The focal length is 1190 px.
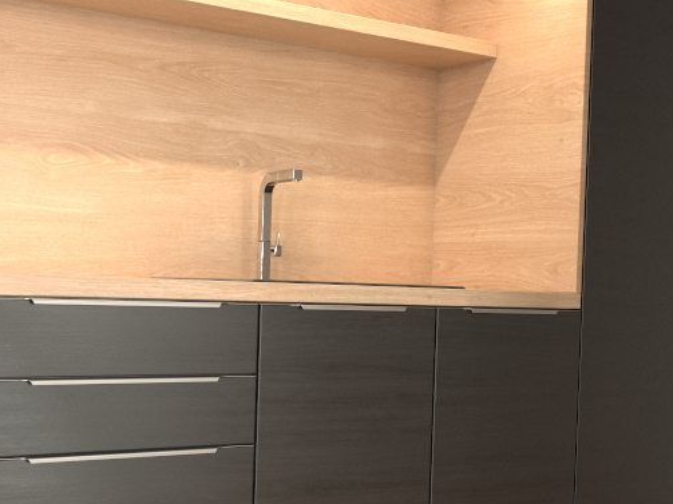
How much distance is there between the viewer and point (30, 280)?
2.28 metres

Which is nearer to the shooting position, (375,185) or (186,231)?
(186,231)

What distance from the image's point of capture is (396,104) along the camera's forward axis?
355 centimetres

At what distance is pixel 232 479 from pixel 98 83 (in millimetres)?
1092

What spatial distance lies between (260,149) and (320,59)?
330mm

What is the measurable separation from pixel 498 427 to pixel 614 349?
461mm

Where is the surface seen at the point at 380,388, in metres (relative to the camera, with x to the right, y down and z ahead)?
(0.10, 0.32, 2.76)

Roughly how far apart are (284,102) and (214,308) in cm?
98

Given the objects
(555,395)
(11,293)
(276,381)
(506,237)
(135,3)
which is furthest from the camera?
(506,237)

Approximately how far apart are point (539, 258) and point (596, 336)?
0.26 meters

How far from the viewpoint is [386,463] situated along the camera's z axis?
2769 millimetres

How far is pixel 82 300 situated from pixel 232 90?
3.50 feet

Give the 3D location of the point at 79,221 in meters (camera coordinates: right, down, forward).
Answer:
(-0.64, -0.08, 2.97)

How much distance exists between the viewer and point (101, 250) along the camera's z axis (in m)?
3.00

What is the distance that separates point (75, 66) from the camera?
9.72 ft

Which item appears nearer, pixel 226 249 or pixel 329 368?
pixel 329 368

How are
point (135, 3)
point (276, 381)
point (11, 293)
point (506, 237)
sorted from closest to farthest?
point (11, 293)
point (276, 381)
point (135, 3)
point (506, 237)

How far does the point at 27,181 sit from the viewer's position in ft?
9.47

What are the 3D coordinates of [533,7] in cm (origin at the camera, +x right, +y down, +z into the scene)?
(54, -67, 333)

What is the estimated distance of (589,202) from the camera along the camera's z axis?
10.4 ft

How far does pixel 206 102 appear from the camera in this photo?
3.18 m

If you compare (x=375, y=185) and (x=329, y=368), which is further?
(x=375, y=185)

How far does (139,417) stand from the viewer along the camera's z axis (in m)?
2.40
